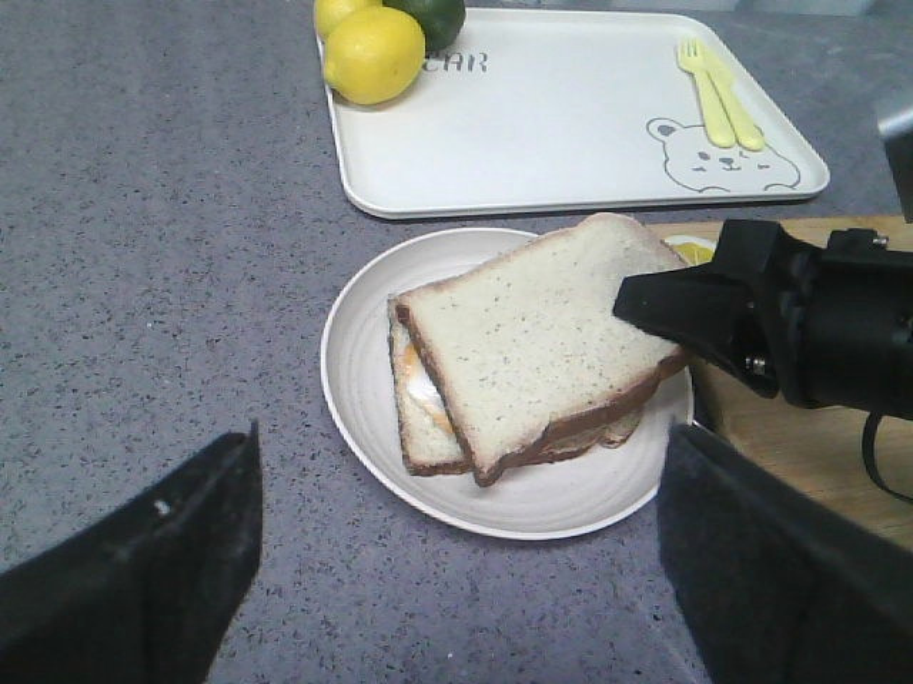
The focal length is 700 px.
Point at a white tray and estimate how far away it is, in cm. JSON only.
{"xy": [549, 110], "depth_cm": 57.0}
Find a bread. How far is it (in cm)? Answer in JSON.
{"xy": [531, 362], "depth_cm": 33.8}
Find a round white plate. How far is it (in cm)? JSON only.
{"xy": [581, 495], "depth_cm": 34.8}
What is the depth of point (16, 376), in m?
0.35
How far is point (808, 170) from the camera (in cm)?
55.6
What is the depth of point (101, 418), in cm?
34.4
